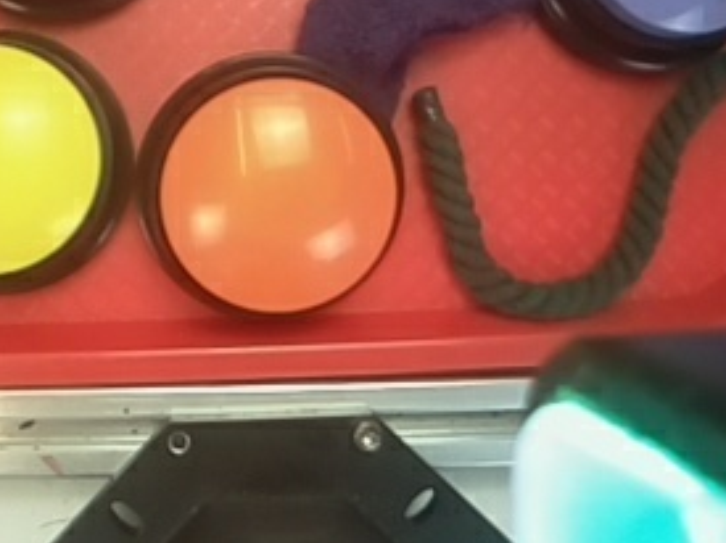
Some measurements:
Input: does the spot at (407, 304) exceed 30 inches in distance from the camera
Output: nope
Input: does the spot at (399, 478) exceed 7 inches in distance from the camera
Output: yep
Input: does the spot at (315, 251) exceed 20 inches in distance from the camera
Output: nope
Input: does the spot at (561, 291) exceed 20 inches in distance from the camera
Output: nope
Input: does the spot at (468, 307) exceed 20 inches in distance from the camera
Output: nope
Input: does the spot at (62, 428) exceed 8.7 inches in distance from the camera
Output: yep
